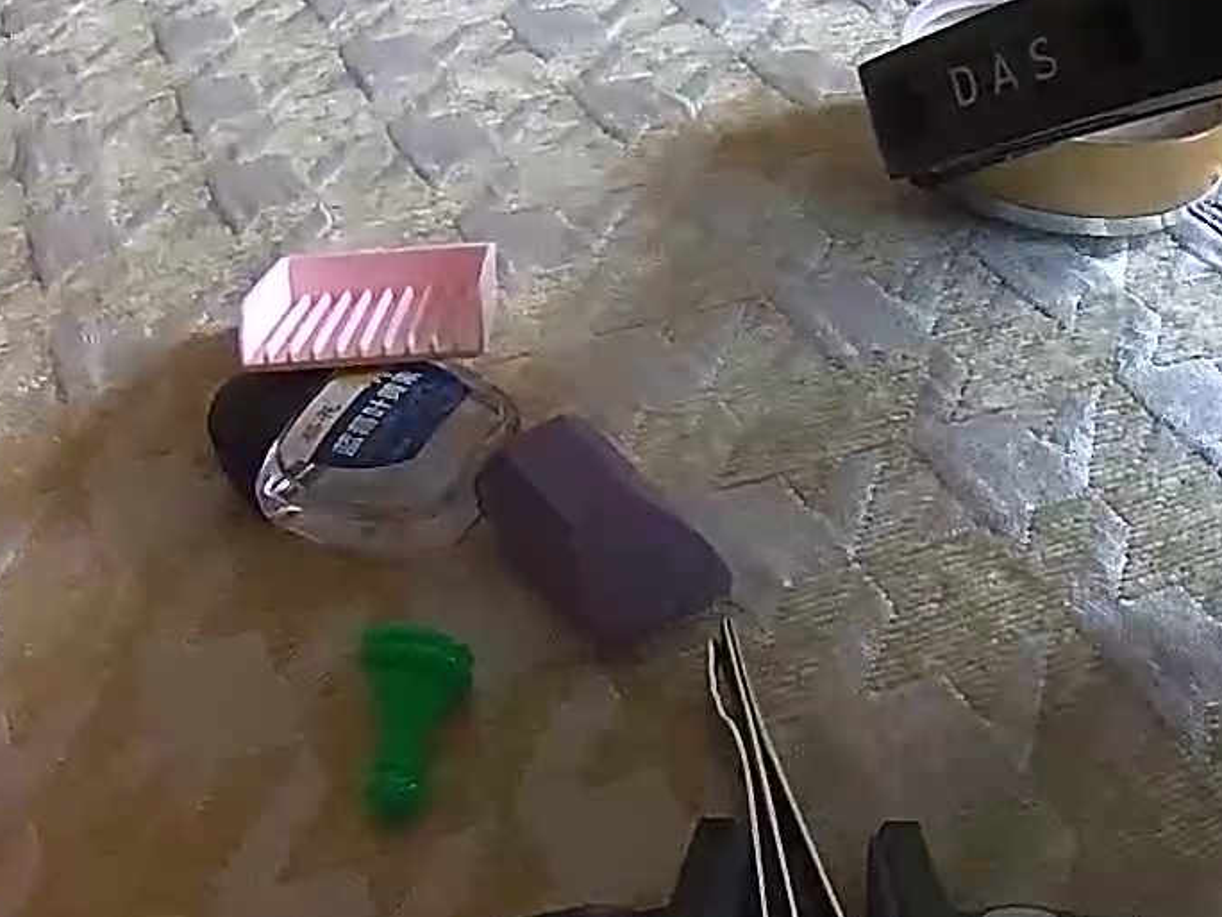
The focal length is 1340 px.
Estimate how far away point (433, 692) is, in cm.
18.1
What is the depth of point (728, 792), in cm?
18.1
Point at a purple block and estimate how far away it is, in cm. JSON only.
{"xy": [599, 537], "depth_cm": 19.1}
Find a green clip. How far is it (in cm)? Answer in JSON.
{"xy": [411, 715], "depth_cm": 17.9}
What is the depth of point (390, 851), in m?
0.171
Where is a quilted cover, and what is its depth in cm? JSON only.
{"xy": [106, 56], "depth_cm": 31.4}
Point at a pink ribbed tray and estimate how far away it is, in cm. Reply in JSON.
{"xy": [367, 304], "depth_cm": 22.3}
